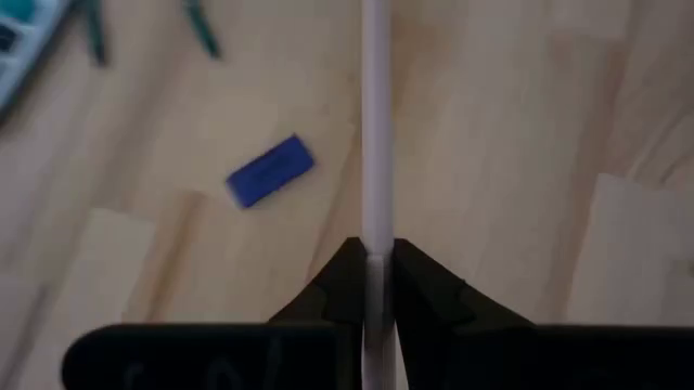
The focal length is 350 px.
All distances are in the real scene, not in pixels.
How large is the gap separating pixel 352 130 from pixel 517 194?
10.0 cm

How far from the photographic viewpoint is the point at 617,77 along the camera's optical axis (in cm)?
20.2

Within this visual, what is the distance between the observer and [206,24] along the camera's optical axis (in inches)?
8.45

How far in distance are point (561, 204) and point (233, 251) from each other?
0.187m

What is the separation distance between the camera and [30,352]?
0.652 ft

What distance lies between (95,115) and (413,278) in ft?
0.744

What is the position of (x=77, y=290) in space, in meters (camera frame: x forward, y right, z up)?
(0.201, -0.158, -0.054)

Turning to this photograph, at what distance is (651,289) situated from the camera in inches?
7.46

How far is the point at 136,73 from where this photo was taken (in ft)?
0.703

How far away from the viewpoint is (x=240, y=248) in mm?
200

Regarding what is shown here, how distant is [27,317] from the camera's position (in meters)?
0.201

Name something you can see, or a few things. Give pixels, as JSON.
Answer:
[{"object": "pale white pencil", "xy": [377, 129]}]

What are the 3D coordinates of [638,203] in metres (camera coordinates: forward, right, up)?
(0.194, 0.162, -0.003)

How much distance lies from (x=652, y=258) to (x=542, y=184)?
7.1 cm

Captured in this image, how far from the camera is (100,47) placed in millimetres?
215
